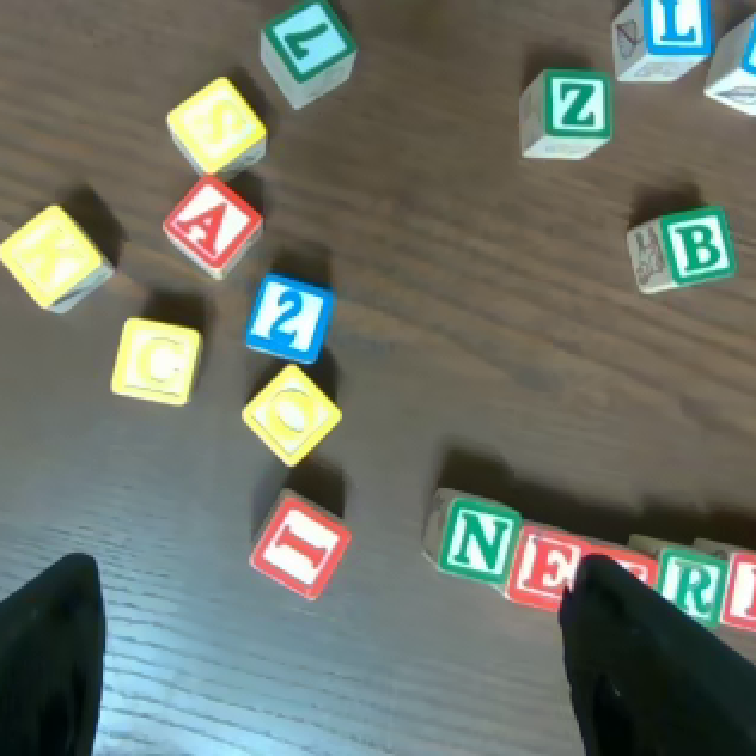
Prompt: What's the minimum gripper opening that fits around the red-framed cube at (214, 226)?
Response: 31 millimetres

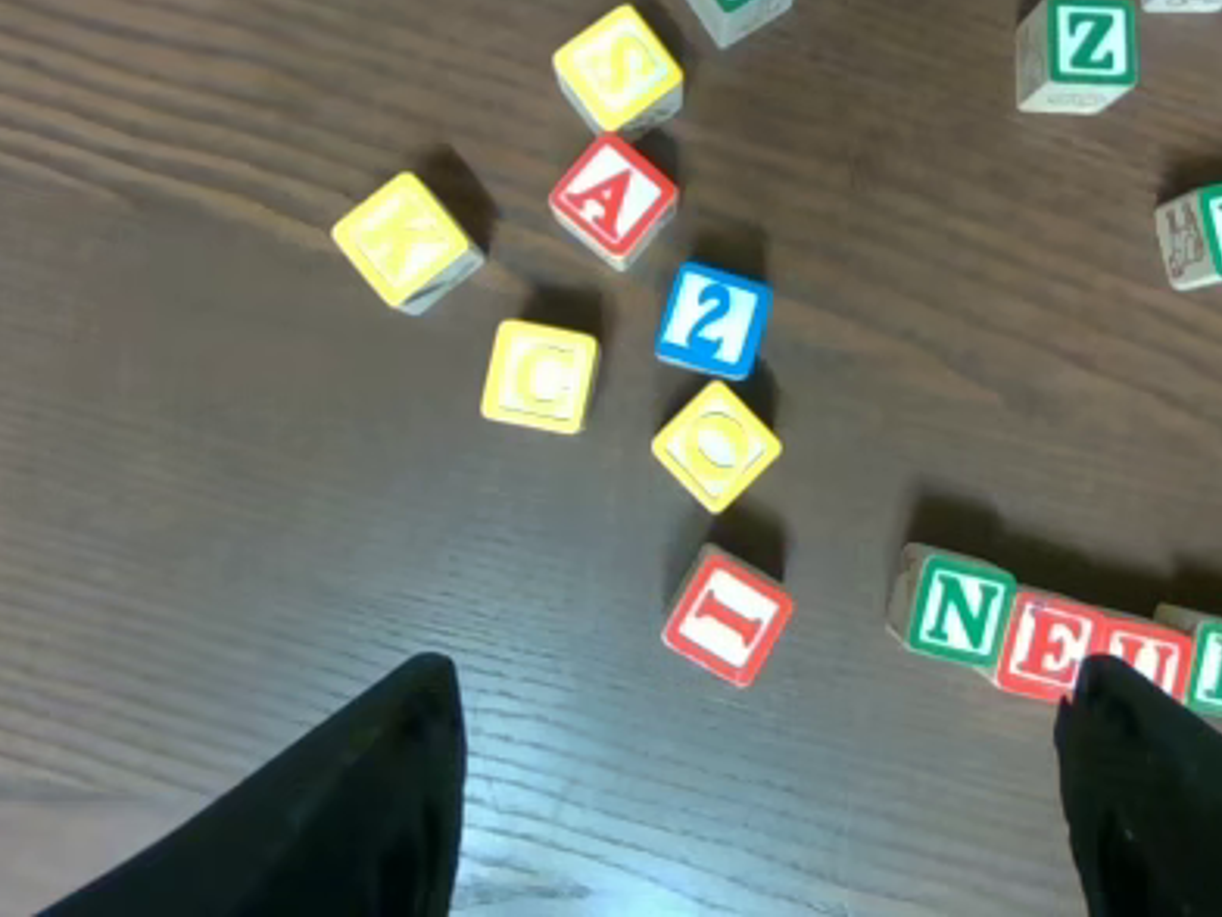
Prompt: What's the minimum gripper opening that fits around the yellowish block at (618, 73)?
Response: 32 millimetres

